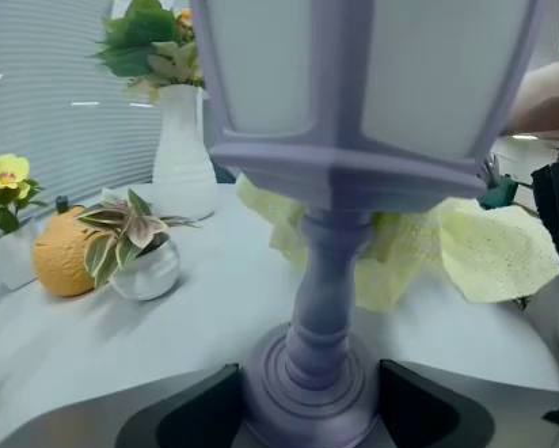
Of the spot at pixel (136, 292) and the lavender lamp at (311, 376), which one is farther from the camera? The spot at pixel (136, 292)
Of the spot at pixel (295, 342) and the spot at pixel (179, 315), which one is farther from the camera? The spot at pixel (179, 315)
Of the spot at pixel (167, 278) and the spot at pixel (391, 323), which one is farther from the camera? The spot at pixel (167, 278)
